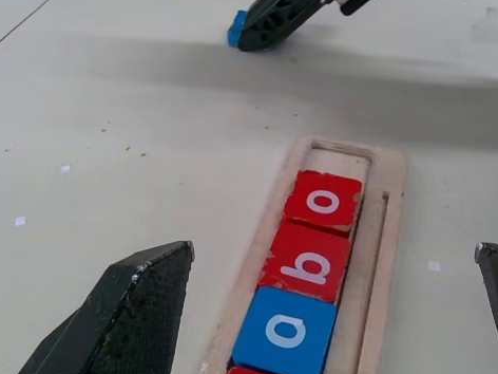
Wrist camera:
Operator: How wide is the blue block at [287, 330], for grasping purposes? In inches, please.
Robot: Around 1.2 inches
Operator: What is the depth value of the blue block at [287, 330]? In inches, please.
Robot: Around 6.0 inches
